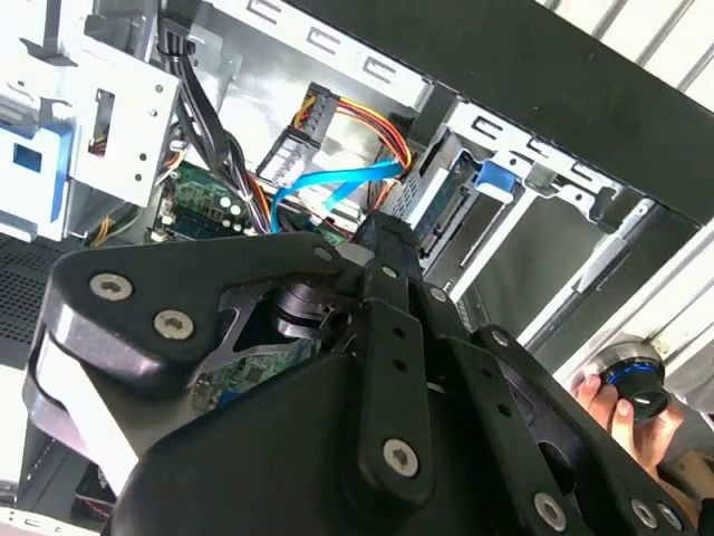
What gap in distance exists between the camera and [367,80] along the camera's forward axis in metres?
0.162

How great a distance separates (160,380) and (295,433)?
0.071 ft

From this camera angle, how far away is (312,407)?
0.240 feet

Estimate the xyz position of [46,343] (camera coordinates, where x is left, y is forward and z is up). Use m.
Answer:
(0.048, 0.067, -0.012)

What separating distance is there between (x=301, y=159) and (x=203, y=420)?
12.8 centimetres

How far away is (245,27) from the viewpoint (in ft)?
0.995

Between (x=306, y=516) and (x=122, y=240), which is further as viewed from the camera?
(x=122, y=240)

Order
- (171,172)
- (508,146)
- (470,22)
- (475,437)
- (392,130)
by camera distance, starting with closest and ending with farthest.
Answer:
1. (475,437)
2. (470,22)
3. (508,146)
4. (392,130)
5. (171,172)

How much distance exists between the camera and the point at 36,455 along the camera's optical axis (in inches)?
13.24

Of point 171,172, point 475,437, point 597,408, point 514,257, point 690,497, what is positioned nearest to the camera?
point 475,437

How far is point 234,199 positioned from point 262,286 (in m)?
0.273

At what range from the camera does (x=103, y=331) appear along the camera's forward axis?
6.4cm

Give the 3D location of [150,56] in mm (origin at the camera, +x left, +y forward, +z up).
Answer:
(98, 211, 101)

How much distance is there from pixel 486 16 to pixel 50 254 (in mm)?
347

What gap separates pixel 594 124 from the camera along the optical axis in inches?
6.41

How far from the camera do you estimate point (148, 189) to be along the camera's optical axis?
192 millimetres

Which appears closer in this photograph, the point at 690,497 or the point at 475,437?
the point at 475,437

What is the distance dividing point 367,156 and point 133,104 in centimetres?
20.2

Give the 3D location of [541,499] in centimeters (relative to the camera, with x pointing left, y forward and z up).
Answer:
(-2.8, 6.7, -3.6)

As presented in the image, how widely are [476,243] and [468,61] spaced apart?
8.9cm

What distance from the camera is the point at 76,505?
13.33 inches

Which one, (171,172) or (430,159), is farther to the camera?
(171,172)

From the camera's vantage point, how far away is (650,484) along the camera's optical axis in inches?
3.45
